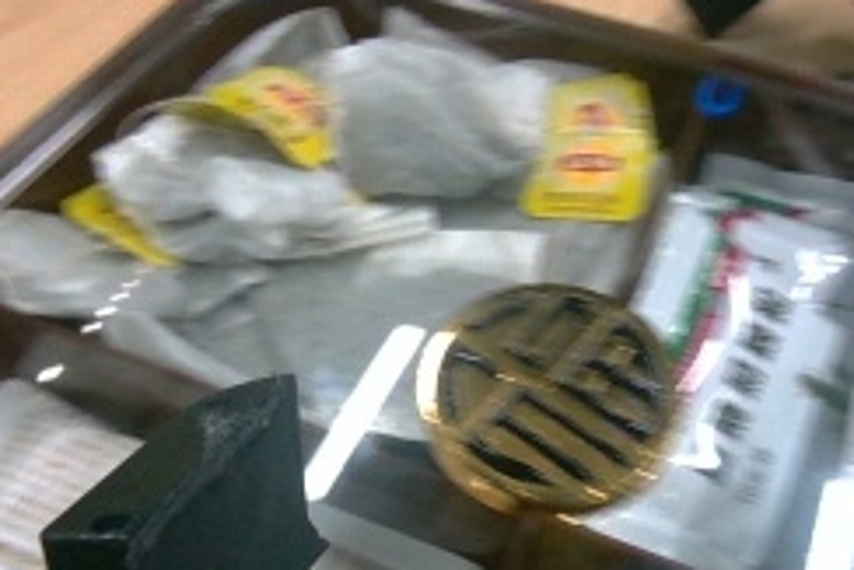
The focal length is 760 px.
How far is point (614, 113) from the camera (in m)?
0.193
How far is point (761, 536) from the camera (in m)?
0.135
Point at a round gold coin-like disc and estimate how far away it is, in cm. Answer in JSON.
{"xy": [547, 393], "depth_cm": 9.5}
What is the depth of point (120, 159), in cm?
16.3
